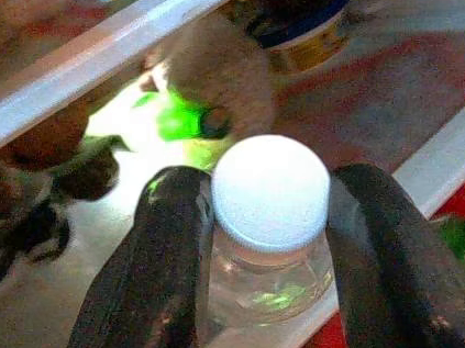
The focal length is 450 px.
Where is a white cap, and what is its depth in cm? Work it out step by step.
Position in the image: (270, 186)
Endpoints: (270, 135), (270, 264)
Size in the image = 264 - 135 = 129 px
Real size ≈ 2.9 cm
Depth = focal length × real size / size in the image = 450 × 2.9 / 129 = 10.1 cm
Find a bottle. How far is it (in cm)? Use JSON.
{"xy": [270, 257], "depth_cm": 9.4}
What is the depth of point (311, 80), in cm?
42.7
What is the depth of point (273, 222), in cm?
9.4
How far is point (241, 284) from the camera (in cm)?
11.6
